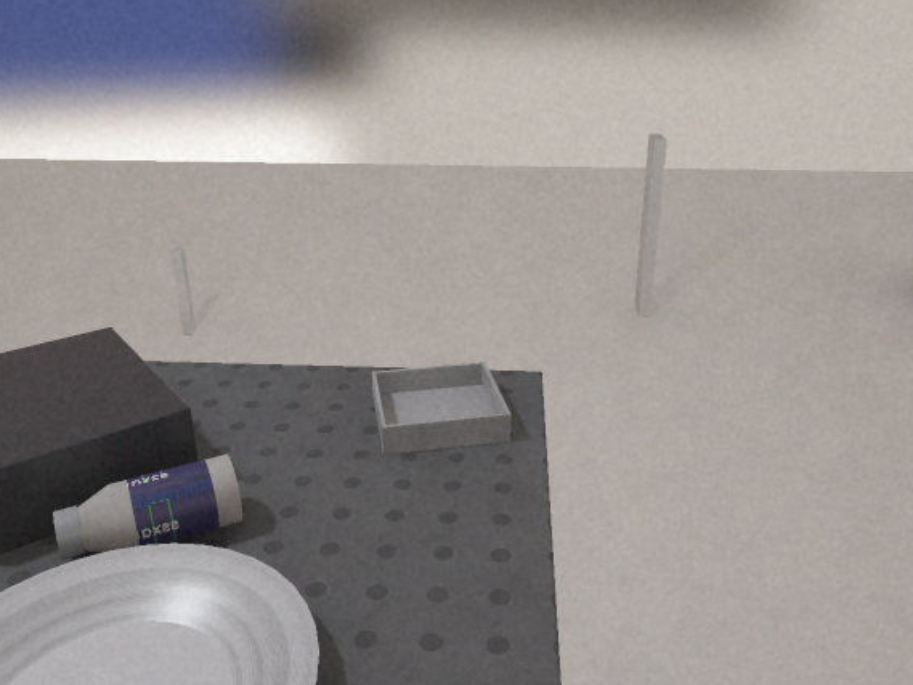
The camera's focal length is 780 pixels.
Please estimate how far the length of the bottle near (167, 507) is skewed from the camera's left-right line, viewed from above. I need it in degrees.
27

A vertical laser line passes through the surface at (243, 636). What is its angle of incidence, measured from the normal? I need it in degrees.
21

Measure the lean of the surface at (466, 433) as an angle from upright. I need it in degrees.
0

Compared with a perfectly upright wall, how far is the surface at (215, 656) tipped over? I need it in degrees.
89

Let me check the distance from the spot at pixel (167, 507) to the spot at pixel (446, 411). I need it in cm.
24.8

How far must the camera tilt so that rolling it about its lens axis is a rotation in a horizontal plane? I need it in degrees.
65

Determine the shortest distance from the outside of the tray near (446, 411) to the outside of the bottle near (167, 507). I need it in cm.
11.8

